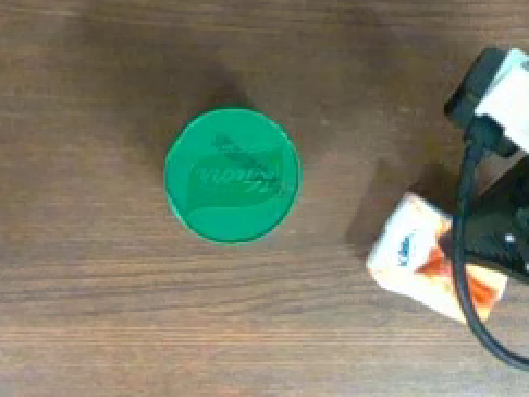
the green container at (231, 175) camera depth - 34 cm
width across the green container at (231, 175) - 6 cm
